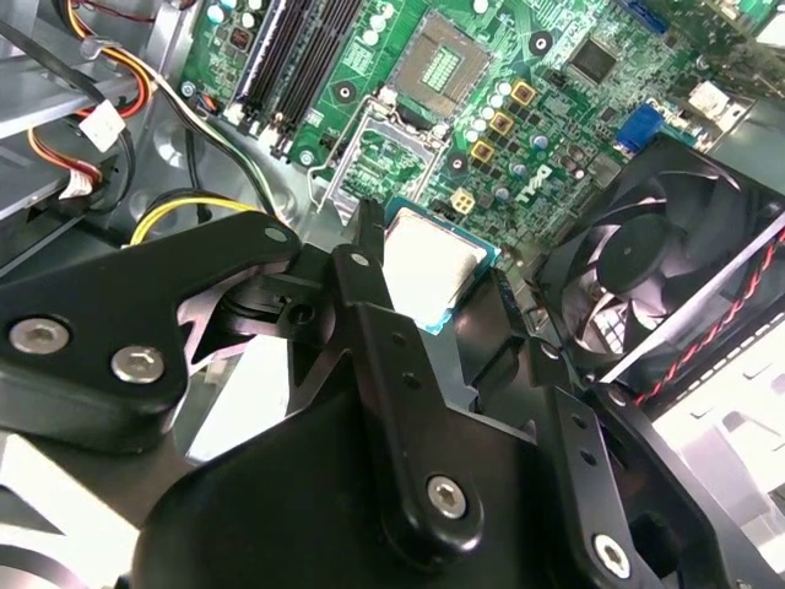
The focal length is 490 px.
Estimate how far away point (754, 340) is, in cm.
15.8
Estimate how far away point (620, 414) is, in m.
0.11
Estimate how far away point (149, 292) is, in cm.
7.6
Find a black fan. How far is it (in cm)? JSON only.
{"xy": [677, 220], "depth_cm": 20.0}
